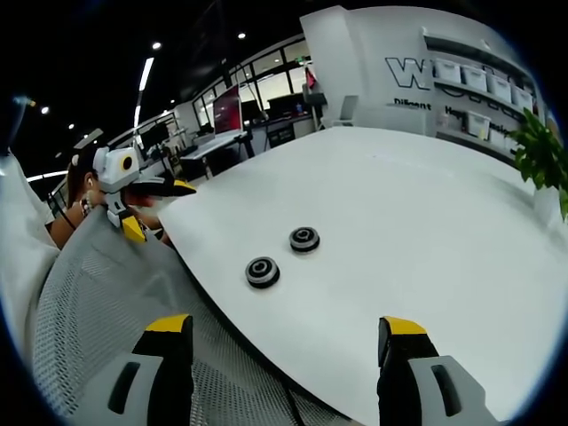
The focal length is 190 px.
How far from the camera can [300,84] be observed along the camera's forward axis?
9.212 feet

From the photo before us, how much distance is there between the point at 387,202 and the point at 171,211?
0.58 m

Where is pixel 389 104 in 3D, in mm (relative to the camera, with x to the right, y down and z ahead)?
(1306, -1549, 1743)

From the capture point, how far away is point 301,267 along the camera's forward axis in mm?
246

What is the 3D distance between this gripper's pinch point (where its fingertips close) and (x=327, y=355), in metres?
0.08

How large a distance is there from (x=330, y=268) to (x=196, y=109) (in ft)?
20.78

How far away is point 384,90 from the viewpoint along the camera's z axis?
5.424 ft

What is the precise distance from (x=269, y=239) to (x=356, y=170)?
0.32 m

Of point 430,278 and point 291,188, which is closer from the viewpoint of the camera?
point 430,278

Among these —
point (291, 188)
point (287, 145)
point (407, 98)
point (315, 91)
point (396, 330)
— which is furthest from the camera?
point (315, 91)

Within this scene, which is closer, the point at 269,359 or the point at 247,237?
the point at 269,359

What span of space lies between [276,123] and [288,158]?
5.851 ft

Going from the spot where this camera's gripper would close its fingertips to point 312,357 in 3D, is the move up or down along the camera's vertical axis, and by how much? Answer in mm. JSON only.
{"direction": "down", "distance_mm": 65}

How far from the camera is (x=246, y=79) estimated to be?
3.28 metres

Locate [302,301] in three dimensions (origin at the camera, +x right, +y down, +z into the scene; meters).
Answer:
(0.019, 0.087, 0.205)

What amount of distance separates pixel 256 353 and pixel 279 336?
1.40 inches

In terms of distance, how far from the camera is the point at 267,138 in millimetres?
2123

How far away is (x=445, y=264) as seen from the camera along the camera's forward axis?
0.610ft

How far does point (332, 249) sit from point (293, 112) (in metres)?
2.87

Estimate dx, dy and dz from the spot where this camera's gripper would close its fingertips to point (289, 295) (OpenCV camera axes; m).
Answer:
(0.000, 0.022, 0.089)

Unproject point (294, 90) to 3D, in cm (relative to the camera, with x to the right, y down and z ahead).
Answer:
(15.6, -264.4, 297.3)

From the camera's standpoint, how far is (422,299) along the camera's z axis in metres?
0.16

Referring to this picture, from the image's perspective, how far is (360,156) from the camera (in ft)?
1.80

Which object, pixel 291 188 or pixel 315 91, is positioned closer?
pixel 291 188

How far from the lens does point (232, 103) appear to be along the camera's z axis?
0.68m

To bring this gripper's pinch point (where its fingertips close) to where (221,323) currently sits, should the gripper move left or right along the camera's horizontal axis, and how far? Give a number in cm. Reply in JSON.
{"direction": "left", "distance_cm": 8.8}

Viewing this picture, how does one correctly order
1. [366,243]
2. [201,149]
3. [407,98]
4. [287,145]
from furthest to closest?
[407,98] → [287,145] → [201,149] → [366,243]
